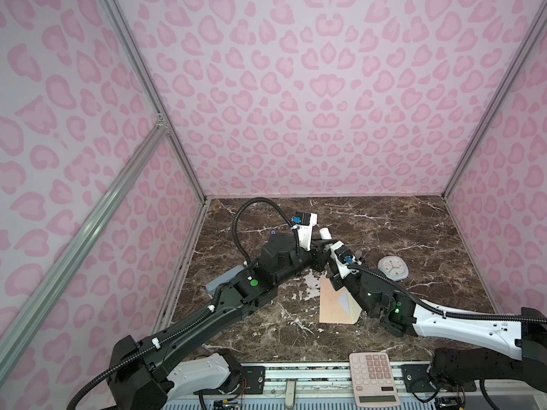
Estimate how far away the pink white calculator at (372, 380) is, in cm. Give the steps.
Edges: (351, 383), (394, 377)
Physical size ≈ 12.4 cm
Size in pixels = √((394 - 351)² + (383 - 377)²) = 43 px
Focal length ≈ 260 px
Depth = focal length · physical size / size in pixels = 260 · 12.4 / 43 = 75.0 cm
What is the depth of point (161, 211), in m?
0.964
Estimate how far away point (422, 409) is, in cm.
70.6
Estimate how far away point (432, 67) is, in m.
0.842
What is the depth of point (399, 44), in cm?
79.5
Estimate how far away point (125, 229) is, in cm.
78.7
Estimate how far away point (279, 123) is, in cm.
98.7
